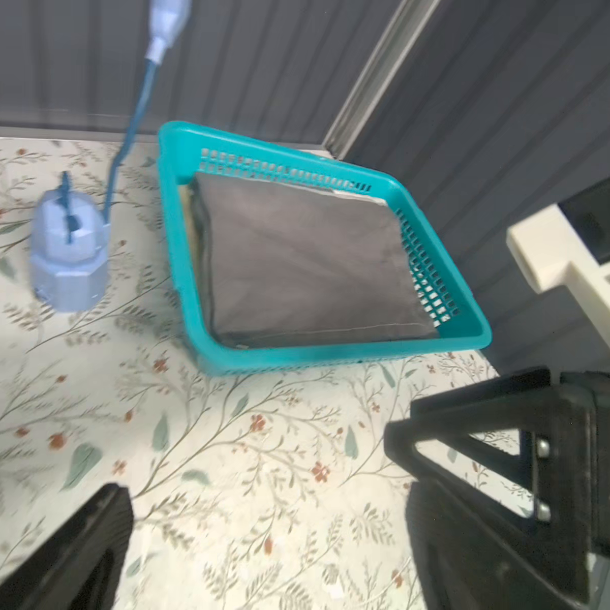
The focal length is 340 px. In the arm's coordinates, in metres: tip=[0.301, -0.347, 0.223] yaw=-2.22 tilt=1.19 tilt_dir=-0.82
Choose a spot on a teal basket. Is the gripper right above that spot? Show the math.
Teal basket: at (196, 149)
Going straight down, the gripper lands at: (154, 561)
Error right in the image: about -0.035 m, after correcting for the viewing angle (in raw pixels, the point is right of the landing spot)
Error up in the image: about 0.337 m
Image right, in the arm's axes = (cos(yaw), sin(yaw)) = (cos(-2.22), sin(-2.22)) = (-0.605, -0.797)
Image up, in the arm's axes = (-sin(yaw), cos(yaw)) = (0.797, -0.605)
Move = error right * image right + error up * image up = -0.035 * (-0.605, -0.797) + 0.337 * (0.797, -0.605) = (0.290, -0.176) m
Target = tip + move = (0.301, -0.347) + (0.290, -0.176) = (0.591, -0.523) m
Distance to move = sqrt(0.290^2 + (-0.176)^2) = 0.339 m
Lined up (within 0.02 m)? 0.339 >= 0.02, so no
